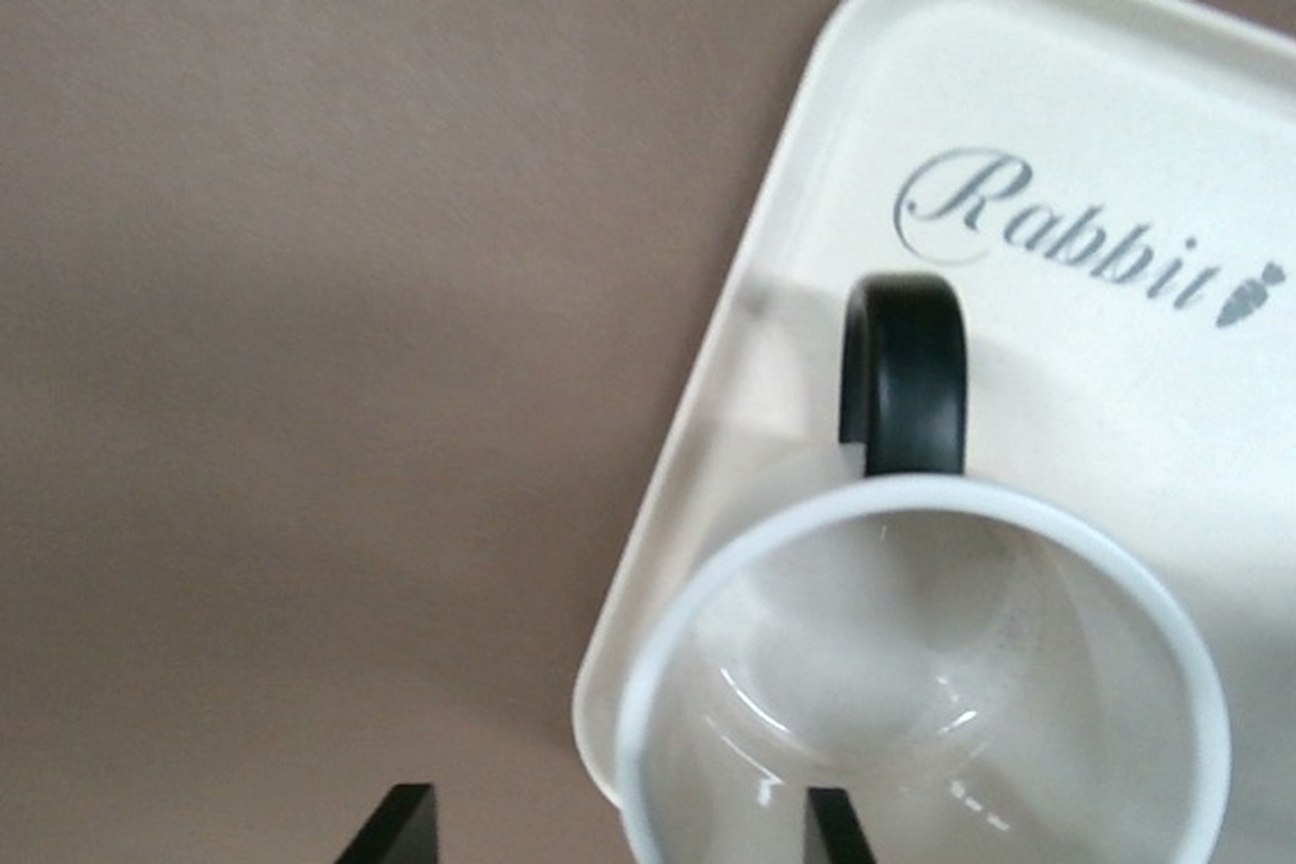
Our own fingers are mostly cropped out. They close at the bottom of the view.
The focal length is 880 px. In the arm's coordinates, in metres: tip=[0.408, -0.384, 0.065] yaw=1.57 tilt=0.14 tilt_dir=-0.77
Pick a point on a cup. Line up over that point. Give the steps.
Cup: pixel (901, 630)
Spot straight below the gripper: (662, 702)
Error right in the image ≈ 0.061 m
Error up in the image ≈ 0.022 m
Image right, in the arm's axes = (cos(yaw), sin(yaw)) = (cos(1.57), sin(1.57)) = (0.001, 1.000)
Image up, in the arm's axes = (-sin(yaw), cos(yaw)) = (-1.000, 0.001)
Move = error right × image right + error up × image up = 0.061 × (0.001, 1.000) + 0.022 × (-1.000, 0.001) = (-0.022, 0.061) m
New position = tip + move = (0.408, -0.384) + (-0.022, 0.061) = (0.386, -0.323) m
Length of the move = √((-0.022)² + 0.061²) = 0.065 m
Already lined up (within 0.02 m)? 0.065 ≥ 0.02, so no
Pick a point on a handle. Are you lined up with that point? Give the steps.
Handle: pixel (906, 374)
Spot straight below the gripper: (662, 702)
Error right in the image ≈ 0.050 m
Error up in the image ≈ 0.088 m
Image right, in the arm's axes = (cos(yaw), sin(yaw)) = (cos(1.57), sin(1.57)) = (0.001, 1.000)
Image up, in the arm's axes = (-sin(yaw), cos(yaw)) = (-1.000, 0.001)
Move = error right × image right + error up × image up = 0.050 × (0.001, 1.000) + 0.088 × (-1.000, 0.001) = (-0.088, 0.050) m
New position = tip + move = (0.408, -0.384) + (-0.088, 0.050) = (0.320, -0.334) m
Length of the move = √((-0.088)² + 0.050²) = 0.101 m
Lined up (within 0.02 m)? 0.101 ≥ 0.02, so no
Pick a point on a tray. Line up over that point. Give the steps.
Tray: pixel (1144, 180)
Spot straight below the gripper: (662, 702)
Error right in the image ≈ 0.112 m
Error up in the image ≈ 0.127 m
Image right, in the arm's axes = (cos(yaw), sin(yaw)) = (cos(1.57), sin(1.57)) = (0.001, 1.000)
Image up, in the arm's axes = (-sin(yaw), cos(yaw)) = (-1.000, 0.001)
Move = error right × image right + error up × image up = 0.112 × (0.001, 1.000) + 0.127 × (-1.000, 0.001) = (-0.127, 0.112) m
New position = tip + move = (0.408, -0.384) + (-0.127, 0.112) = (0.281, -0.272) m
Length of the move = √((-0.127)² + 0.112²) = 0.169 m
Already lined up (within 0.02 m)? 0.169 ≥ 0.02, so no
